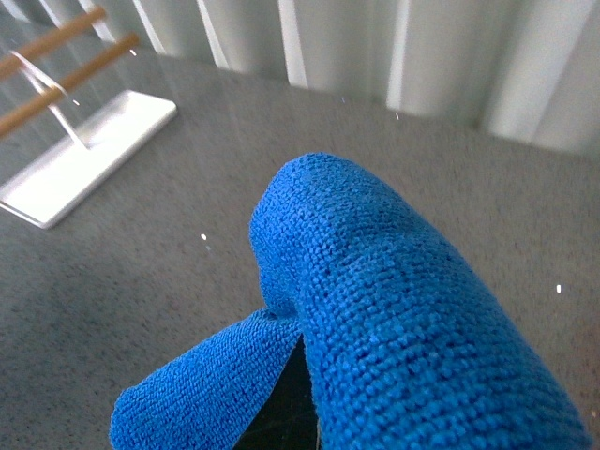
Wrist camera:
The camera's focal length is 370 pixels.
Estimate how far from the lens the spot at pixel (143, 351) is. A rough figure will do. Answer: 33 centimeters
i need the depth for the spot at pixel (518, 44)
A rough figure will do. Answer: 39 centimeters
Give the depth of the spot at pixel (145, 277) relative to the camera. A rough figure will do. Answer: 38 centimeters
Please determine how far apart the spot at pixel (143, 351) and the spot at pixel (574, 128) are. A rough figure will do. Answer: 50 centimeters
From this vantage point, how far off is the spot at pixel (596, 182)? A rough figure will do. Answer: 39 centimeters
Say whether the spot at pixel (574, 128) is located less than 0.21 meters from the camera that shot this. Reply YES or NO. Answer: NO
